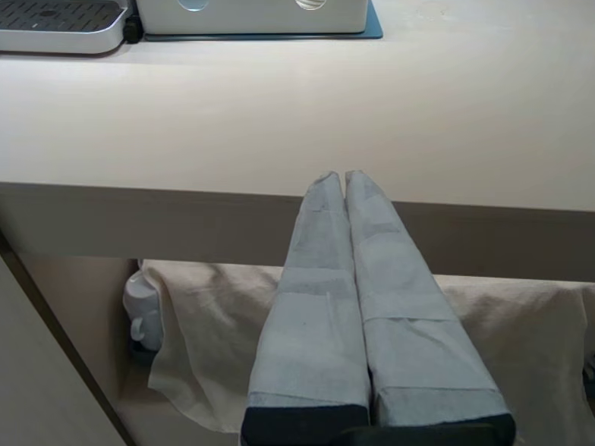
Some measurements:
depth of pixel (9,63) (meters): 0.57
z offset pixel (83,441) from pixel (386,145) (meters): 0.40
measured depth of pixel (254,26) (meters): 0.60
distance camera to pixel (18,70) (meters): 0.56
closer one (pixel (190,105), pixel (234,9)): pixel (190,105)
